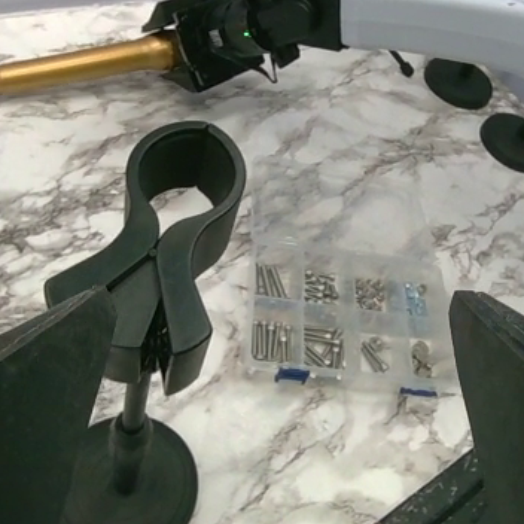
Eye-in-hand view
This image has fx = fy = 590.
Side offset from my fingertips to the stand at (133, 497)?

Left by 12.5 centimetres.

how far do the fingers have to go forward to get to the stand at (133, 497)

4.4 centimetres.

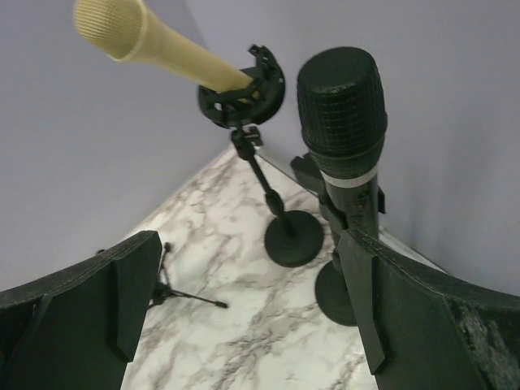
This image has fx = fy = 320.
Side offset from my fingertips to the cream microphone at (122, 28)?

Left by 9.1 centimetres.

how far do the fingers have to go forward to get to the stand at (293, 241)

22.1 centimetres.

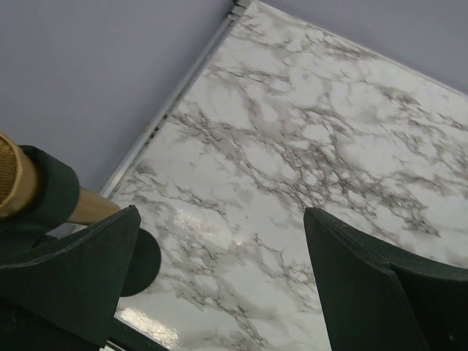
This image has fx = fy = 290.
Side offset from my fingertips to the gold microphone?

Left by 10.0 centimetres.

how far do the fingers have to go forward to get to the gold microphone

1.1 centimetres.

